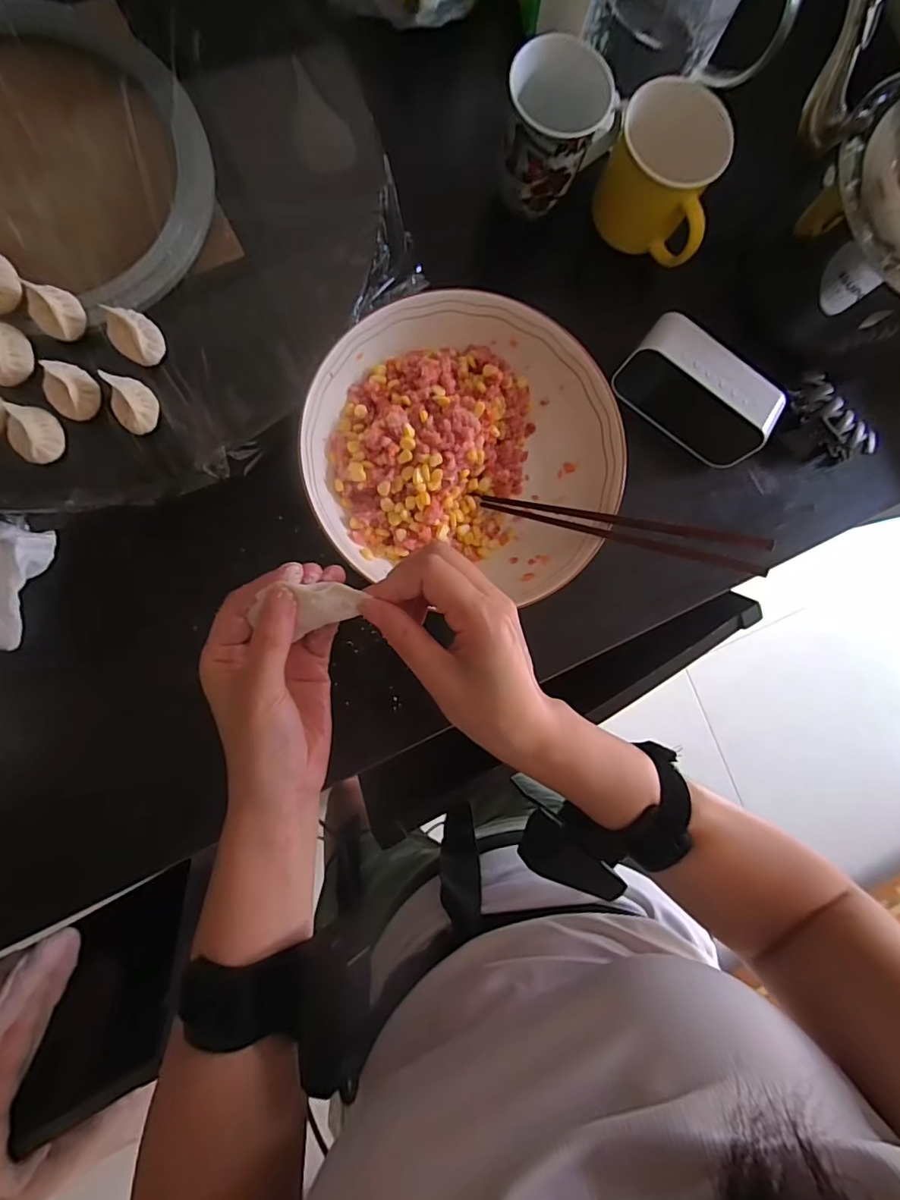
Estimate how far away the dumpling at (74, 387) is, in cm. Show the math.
Endpoints: (42, 390), (101, 390)
True size ≈ 4.7 cm
Apparent size = 101 - 42 = 59 px
Focal length ≈ 500 px
Distance from the camera = focal length × true size / apparent size = 500 × 4.7 / 59 = 39.8 cm
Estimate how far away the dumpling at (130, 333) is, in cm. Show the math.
Endpoints: (101, 307), (165, 356)
True size ≈ 6.6 cm
Apparent size = √((165 - 101)² + (356 - 307)²) = 81 px
Distance from the camera = focal length × true size / apparent size = 500 × 6.6 / 81 = 40.7 cm
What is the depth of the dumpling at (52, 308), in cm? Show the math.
Endpoints: (25, 300), (88, 325)
True size ≈ 5.4 cm
Apparent size = √((88 - 25)² + (325 - 300)²) = 68 px
Distance from the camera = focal length × true size / apparent size = 500 × 5.4 / 68 = 39.7 cm
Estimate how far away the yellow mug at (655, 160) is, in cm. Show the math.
Endpoints: (694, 80), (632, 255)
True size ≈ 17.3 cm
Apparent size = √((694 - 632)² + (255 - 80)²) = 186 px
Distance from the camera = focal length × true size / apparent size = 500 × 17.3 / 186 = 46.5 cm
